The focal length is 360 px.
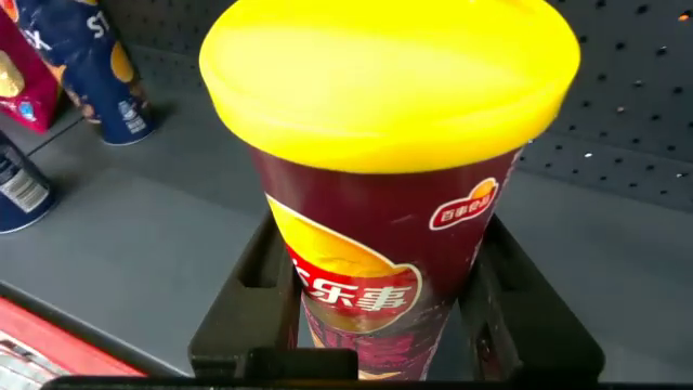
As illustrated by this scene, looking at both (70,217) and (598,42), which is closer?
(598,42)

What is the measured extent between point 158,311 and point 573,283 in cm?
32.7

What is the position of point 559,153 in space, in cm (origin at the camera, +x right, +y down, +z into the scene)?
(20.3, -4.4, 34.0)

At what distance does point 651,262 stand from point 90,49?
0.522 m

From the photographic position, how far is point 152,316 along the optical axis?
0.268 meters

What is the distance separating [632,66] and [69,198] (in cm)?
50.8

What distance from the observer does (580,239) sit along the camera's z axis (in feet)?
1.031

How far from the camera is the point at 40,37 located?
29.1 cm

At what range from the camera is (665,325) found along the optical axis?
0.265 m

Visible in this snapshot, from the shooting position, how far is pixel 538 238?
1.031 feet

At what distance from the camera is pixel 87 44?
31.3cm

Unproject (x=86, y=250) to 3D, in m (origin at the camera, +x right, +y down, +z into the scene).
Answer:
(-0.227, 0.045, 0.307)

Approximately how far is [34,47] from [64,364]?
264 millimetres

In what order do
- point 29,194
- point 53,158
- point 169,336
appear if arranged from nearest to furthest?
point 169,336
point 29,194
point 53,158

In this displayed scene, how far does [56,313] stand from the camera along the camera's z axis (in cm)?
27.1

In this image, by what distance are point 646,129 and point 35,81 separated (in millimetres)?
631

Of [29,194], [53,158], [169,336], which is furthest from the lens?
[53,158]

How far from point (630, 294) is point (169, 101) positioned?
1.714ft

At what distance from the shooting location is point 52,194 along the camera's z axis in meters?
0.338

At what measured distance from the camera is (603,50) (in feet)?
0.903

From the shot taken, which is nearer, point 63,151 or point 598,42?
point 598,42

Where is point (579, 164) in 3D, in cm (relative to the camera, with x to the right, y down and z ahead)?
(22.2, -3.3, 34.0)

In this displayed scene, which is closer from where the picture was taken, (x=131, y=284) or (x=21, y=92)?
(x=131, y=284)
